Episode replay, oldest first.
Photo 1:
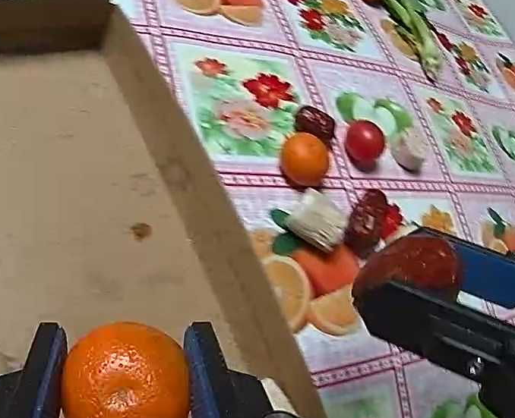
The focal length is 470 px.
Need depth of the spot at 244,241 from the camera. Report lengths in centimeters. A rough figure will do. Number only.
22
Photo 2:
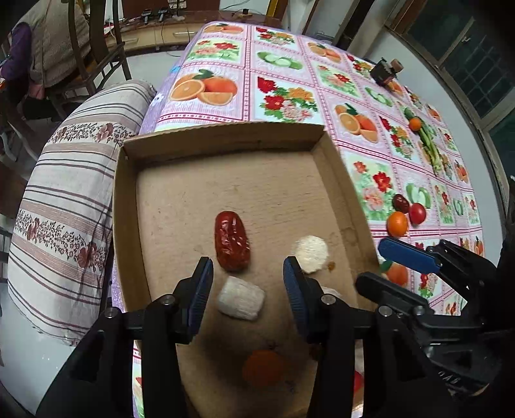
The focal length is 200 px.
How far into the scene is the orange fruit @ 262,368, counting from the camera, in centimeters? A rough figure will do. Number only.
12
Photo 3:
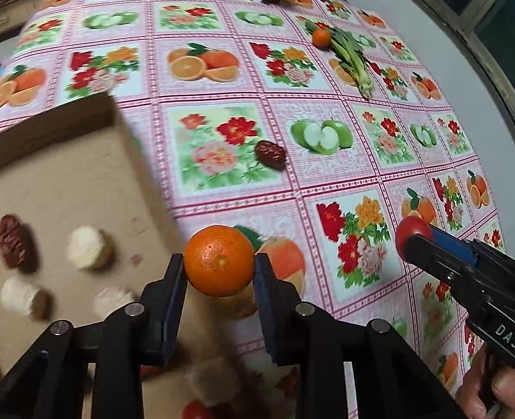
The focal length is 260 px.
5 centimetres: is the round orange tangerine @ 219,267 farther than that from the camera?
Yes
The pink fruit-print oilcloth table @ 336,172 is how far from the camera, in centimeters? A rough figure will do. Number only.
27
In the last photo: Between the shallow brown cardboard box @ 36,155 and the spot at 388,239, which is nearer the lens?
shallow brown cardboard box @ 36,155
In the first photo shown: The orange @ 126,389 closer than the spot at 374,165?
Yes
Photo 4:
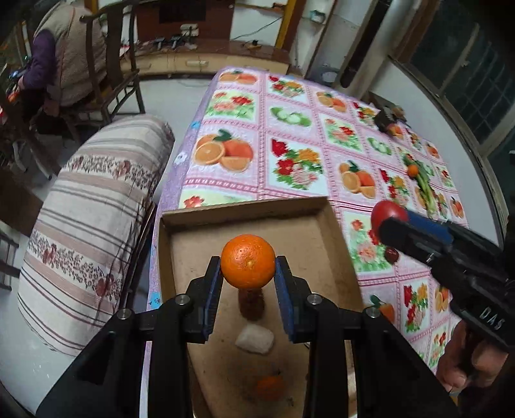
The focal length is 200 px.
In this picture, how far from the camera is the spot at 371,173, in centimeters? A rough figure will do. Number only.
34
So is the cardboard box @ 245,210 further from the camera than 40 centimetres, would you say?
No
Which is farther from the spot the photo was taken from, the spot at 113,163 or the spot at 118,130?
spot at 118,130
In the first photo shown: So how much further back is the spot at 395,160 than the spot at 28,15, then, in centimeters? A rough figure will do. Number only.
13
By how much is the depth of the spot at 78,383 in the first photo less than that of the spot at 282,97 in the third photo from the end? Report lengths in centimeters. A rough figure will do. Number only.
15
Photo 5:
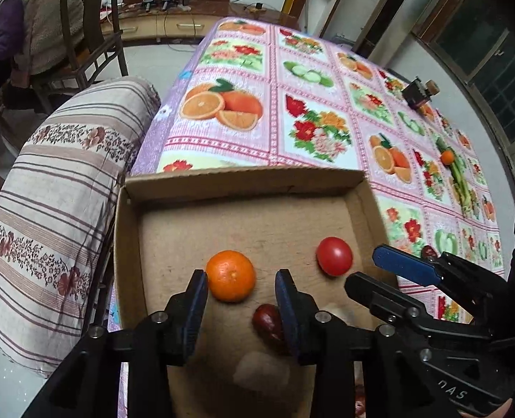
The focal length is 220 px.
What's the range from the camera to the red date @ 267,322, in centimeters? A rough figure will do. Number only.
13
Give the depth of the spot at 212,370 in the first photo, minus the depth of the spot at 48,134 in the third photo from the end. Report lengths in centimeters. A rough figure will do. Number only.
-7
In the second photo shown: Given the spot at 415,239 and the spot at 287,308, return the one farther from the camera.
spot at 415,239
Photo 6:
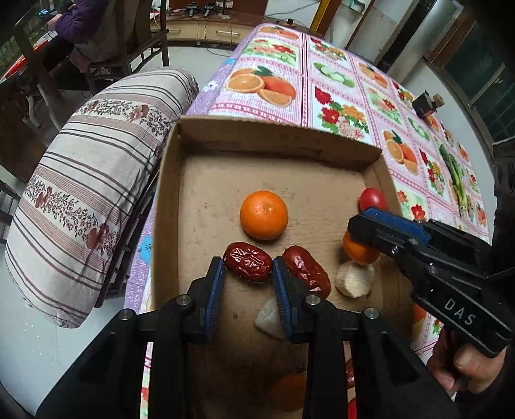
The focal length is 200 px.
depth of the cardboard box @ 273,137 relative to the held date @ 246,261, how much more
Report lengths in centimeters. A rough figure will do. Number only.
4
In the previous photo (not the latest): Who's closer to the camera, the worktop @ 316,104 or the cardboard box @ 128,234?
cardboard box
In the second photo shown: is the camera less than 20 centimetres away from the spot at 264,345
Yes
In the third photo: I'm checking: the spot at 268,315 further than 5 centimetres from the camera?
Yes
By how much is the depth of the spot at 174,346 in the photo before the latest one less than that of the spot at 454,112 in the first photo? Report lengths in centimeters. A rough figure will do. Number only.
40
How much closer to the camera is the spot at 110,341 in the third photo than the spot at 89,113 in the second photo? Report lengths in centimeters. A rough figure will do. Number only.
33
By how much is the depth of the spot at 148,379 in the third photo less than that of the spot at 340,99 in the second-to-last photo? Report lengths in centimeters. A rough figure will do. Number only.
14
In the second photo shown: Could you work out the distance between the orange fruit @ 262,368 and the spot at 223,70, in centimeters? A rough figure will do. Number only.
36
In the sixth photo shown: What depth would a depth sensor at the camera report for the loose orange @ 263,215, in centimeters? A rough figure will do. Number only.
13
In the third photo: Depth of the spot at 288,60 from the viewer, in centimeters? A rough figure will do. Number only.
32
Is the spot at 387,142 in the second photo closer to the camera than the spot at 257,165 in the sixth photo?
No
